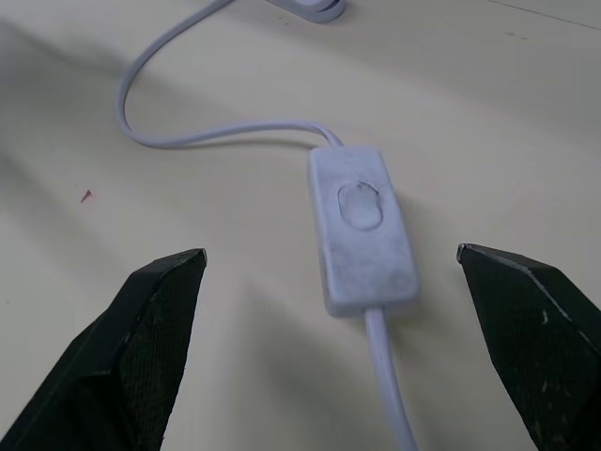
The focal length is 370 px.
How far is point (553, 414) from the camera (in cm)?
6.5
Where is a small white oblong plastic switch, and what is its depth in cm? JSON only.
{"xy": [368, 267], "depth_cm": 10.1}
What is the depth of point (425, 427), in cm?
9.5
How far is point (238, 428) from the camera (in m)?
0.105
